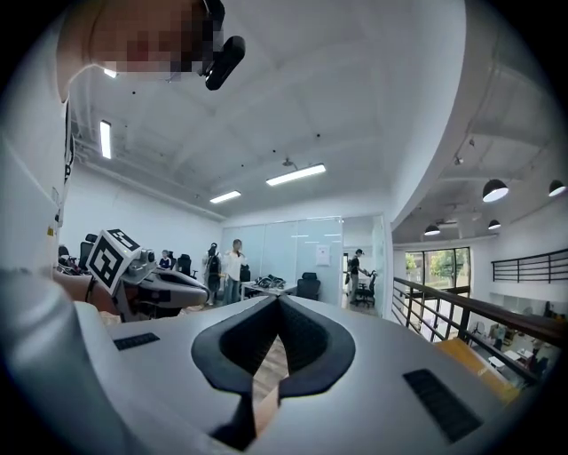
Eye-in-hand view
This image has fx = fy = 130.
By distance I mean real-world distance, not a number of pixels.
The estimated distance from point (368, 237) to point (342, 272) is 199 cm.
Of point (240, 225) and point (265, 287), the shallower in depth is point (265, 287).
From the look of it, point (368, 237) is 386 cm from the camera.
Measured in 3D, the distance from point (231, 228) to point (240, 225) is 50 cm.
